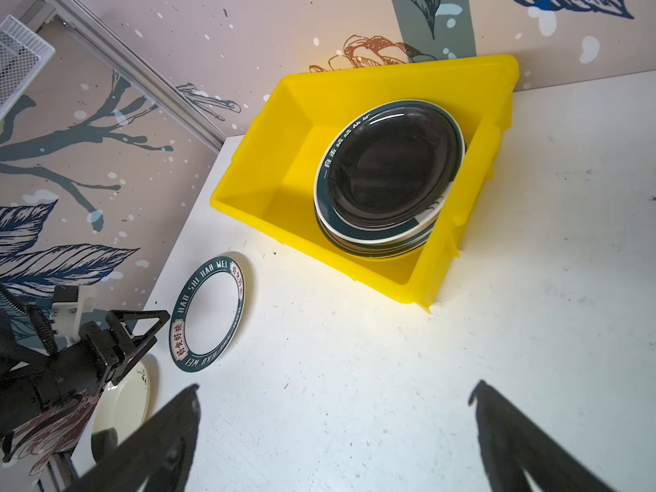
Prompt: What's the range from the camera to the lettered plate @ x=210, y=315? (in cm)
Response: 48.7

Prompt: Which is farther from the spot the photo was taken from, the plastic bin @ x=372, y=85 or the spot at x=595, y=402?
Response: plastic bin @ x=372, y=85

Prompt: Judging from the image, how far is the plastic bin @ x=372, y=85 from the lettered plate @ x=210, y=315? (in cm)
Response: 42.6

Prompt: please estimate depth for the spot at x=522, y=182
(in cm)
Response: 29.8

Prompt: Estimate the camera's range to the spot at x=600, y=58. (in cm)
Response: 29.3

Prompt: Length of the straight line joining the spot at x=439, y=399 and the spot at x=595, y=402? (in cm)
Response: 11.9

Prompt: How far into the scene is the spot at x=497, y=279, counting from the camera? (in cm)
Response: 27.7

